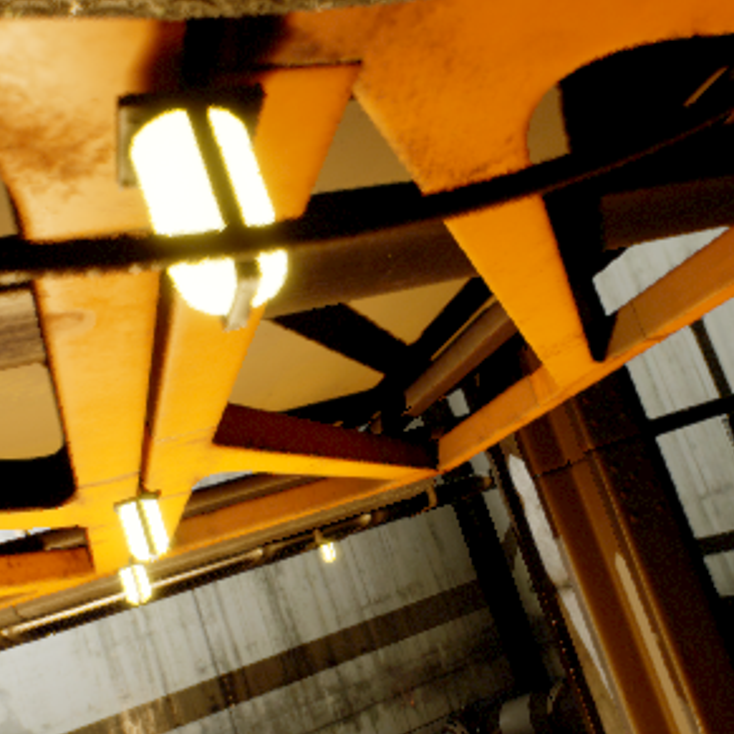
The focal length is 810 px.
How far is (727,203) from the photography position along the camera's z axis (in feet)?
4.58

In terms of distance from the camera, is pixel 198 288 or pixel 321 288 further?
pixel 321 288

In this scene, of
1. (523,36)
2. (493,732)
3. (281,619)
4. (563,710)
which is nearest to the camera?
(523,36)

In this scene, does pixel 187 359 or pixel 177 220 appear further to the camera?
pixel 187 359

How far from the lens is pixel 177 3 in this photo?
1.27 feet

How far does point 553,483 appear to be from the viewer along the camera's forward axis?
11.0ft

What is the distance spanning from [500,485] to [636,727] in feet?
4.39

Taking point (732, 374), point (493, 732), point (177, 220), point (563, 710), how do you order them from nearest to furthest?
point (177, 220)
point (732, 374)
point (563, 710)
point (493, 732)

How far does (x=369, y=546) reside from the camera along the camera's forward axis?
9.81 m

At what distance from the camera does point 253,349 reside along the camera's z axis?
7.06 feet

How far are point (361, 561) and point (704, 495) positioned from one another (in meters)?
4.59

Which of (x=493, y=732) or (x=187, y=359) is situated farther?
(x=493, y=732)

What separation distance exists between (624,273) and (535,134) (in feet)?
18.3

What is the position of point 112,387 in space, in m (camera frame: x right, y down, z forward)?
(-0.29, 0.03, 0.96)

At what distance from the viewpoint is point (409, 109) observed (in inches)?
24.0

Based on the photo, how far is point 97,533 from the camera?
6.06ft

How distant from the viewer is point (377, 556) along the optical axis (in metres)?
9.79

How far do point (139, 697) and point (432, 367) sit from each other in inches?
301

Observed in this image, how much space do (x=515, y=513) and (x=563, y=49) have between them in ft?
11.6

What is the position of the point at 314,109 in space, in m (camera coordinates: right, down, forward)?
(-0.03, -0.17, 0.57)

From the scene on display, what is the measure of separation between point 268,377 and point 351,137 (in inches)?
47.2

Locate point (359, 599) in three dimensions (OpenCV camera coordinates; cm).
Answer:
(-7, 283, 954)

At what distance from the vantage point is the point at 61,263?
0.34 m
